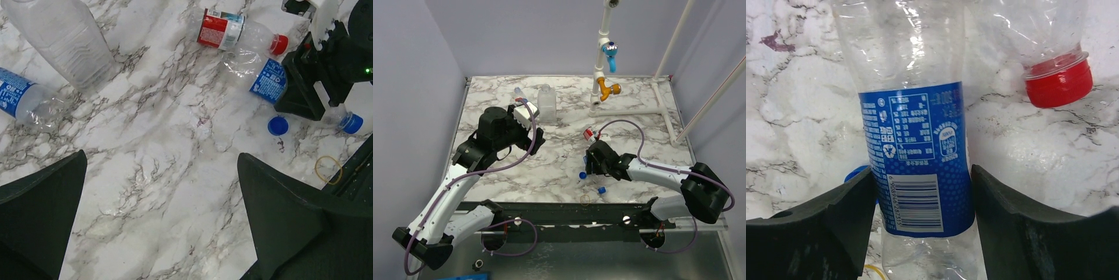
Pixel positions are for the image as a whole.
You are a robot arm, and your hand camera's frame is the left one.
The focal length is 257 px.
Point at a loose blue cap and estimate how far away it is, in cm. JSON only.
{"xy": [278, 126], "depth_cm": 41.6}
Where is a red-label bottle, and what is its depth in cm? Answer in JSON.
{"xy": [223, 30], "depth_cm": 41.1}
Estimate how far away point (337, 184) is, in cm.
40.1
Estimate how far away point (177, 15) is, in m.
0.484
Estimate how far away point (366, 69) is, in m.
0.274
